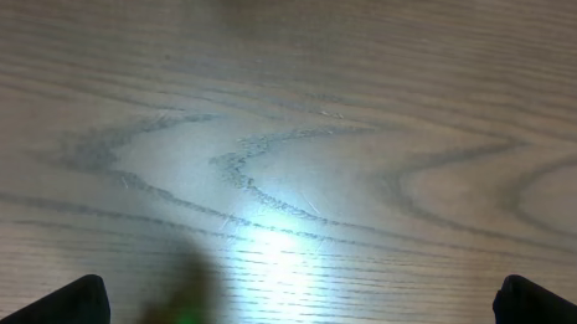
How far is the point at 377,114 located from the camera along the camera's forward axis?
0.888 ft

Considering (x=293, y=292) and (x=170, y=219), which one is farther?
(x=293, y=292)

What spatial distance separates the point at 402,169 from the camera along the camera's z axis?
0.283 metres

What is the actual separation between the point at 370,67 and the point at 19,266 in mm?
276

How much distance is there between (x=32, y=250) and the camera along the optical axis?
0.279 meters

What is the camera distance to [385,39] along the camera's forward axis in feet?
0.843

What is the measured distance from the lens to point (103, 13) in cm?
24.0

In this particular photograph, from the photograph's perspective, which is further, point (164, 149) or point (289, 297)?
point (289, 297)

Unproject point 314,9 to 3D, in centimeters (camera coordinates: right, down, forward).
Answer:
(1.6, -9.5, 24.9)

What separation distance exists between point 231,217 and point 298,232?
4.9 cm

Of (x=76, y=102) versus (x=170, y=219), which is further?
(x=170, y=219)

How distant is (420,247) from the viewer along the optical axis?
0.302 metres

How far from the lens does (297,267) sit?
0.980 feet

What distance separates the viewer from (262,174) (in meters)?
0.276

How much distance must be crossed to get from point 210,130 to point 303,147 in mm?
62

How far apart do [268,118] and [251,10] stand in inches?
2.67

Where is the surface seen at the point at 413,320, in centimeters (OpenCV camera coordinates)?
(10.1, 12.8, 32.1)

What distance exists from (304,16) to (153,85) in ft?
0.340

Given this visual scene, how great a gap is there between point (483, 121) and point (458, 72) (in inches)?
1.57

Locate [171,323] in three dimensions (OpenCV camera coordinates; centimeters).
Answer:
(-8.7, 12.1, 30.4)

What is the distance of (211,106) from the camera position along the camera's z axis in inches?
10.26
